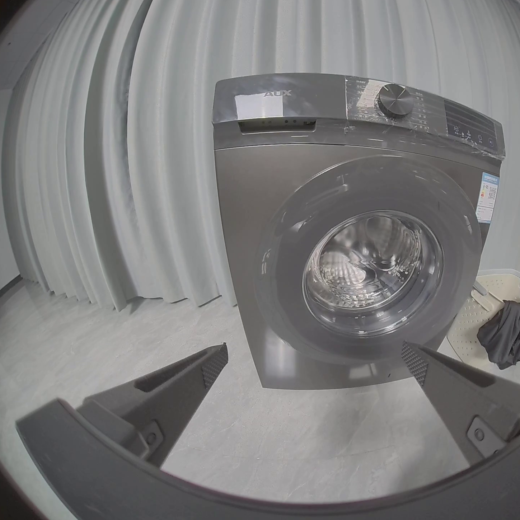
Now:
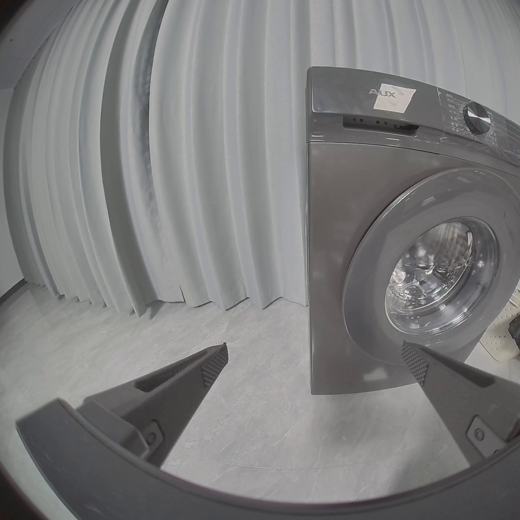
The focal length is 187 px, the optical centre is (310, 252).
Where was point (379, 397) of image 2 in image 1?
[331, 396]
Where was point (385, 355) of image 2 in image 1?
[318, 353]
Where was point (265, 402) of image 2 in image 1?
[221, 392]
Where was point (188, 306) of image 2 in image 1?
[165, 302]
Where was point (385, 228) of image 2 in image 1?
[282, 224]
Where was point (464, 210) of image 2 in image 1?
[381, 202]
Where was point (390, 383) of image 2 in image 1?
[342, 382]
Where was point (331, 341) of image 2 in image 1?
[264, 335]
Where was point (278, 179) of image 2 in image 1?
hidden
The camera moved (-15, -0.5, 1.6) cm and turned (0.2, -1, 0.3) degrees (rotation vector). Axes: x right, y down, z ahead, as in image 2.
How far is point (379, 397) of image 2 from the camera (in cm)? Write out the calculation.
Match in image 1: (331, 396)
Lens distortion: too large to triangulate
Depth ≈ 51.7 cm
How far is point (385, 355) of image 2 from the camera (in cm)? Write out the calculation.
Match in image 1: (318, 353)
Lens distortion: too large to triangulate
Depth ≈ 39.4 cm
